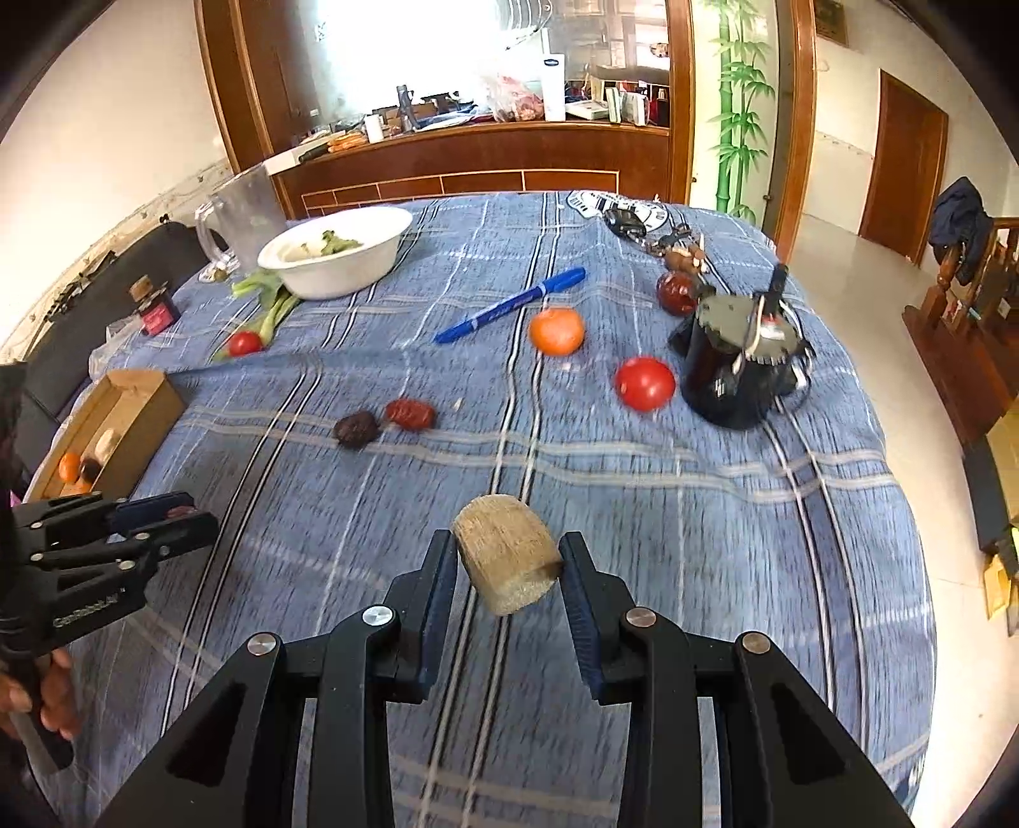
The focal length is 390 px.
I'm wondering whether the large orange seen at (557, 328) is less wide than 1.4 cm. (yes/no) no
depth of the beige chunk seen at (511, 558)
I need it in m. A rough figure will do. about 0.11 m
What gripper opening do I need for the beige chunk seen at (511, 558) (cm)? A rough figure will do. about 3 cm
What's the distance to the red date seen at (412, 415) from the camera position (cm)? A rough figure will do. about 21 cm
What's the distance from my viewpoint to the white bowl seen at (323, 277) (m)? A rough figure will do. about 0.29 m
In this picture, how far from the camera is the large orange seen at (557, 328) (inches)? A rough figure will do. about 9 in
